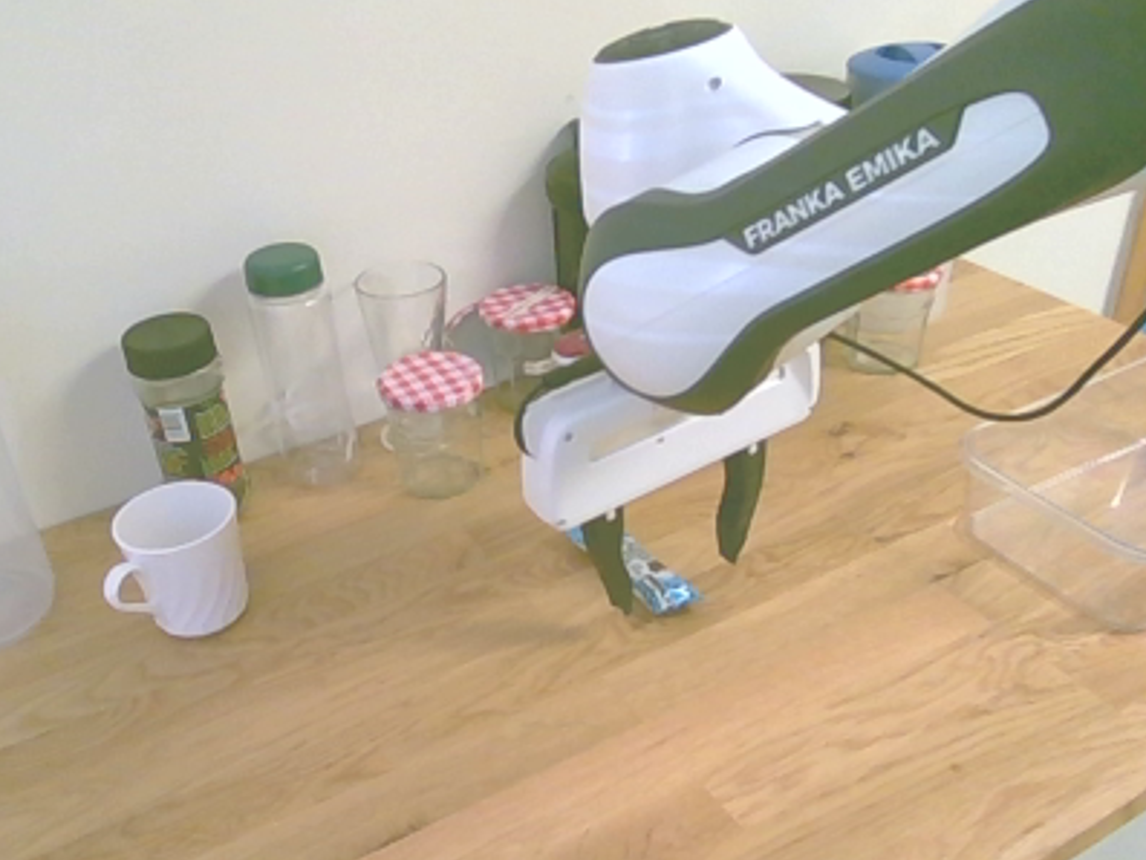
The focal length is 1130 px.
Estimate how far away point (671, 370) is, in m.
0.470
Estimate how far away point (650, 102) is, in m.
0.525
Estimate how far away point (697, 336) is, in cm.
45.5
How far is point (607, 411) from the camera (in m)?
0.625
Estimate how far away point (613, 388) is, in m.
0.631
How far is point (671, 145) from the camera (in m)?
0.534
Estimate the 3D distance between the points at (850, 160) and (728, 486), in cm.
36.2
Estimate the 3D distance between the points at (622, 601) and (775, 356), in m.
0.306
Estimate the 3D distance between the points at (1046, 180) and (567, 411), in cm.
30.4
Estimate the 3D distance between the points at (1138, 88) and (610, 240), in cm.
20.2
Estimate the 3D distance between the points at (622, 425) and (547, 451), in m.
0.048
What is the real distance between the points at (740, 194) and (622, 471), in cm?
25.0
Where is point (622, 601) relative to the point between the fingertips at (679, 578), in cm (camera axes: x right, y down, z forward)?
-4.1, 1.4, -2.4
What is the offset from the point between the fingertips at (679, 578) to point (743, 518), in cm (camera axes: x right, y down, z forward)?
3.9, -4.0, -1.7
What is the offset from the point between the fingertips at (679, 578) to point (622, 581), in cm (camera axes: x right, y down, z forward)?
-4.3, 0.0, -4.5
